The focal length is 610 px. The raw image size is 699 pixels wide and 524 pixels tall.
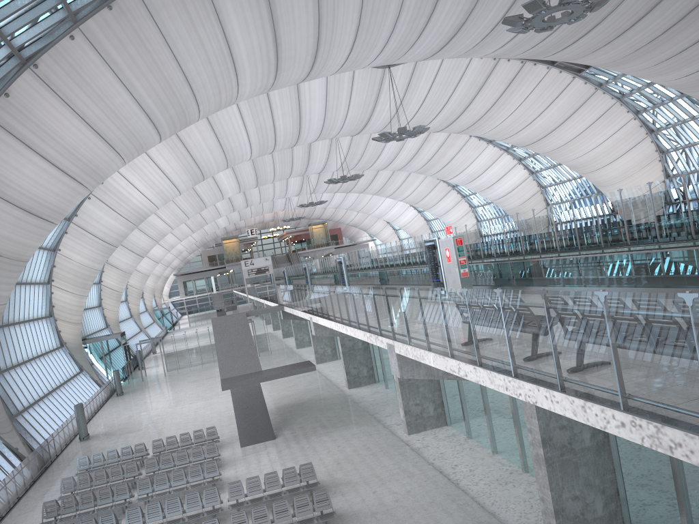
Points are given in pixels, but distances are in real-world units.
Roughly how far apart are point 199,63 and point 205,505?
1705 centimetres

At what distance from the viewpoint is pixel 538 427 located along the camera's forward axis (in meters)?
12.5

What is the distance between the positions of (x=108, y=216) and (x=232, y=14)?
22.4 m

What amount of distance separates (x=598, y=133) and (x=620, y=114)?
230 centimetres

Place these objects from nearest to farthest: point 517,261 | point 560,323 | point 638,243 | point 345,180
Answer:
point 560,323 < point 638,243 < point 517,261 < point 345,180

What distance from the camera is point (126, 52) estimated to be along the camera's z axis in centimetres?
2248

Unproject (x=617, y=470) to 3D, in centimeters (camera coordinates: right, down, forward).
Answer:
(568, 442, 1282)

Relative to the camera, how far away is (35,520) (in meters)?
20.0

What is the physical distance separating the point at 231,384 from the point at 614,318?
62.5 feet

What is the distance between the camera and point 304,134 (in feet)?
153

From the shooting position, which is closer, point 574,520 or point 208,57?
point 574,520

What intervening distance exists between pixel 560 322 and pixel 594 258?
7.67 metres

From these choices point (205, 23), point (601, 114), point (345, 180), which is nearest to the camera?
point (205, 23)

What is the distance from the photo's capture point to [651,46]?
33.5 m

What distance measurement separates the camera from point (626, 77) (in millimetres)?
43763

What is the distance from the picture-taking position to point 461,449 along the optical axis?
19.8 meters

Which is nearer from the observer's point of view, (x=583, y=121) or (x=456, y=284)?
(x=456, y=284)

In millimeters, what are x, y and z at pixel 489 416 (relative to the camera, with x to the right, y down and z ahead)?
(4344, 4811, 18838)

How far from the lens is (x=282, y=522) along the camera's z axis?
53.7 feet

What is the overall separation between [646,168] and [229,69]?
130ft

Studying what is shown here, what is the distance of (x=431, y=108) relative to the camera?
4730 cm

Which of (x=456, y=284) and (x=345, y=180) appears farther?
(x=345, y=180)

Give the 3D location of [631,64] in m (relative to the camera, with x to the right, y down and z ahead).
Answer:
(16.86, -11.83, 36.24)
